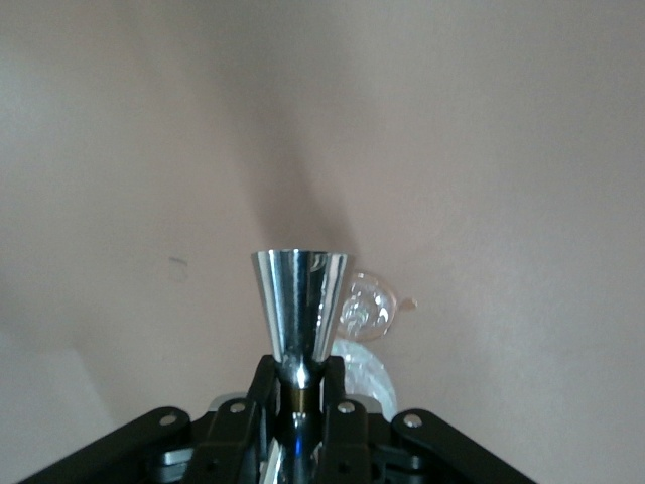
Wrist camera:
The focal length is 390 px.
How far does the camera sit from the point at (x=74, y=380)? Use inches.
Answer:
Close to 18.2 in.
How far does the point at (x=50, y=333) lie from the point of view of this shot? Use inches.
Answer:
17.6 in.
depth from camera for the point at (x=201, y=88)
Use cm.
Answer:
33.2 cm from the camera.
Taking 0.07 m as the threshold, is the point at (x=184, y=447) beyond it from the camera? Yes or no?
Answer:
yes
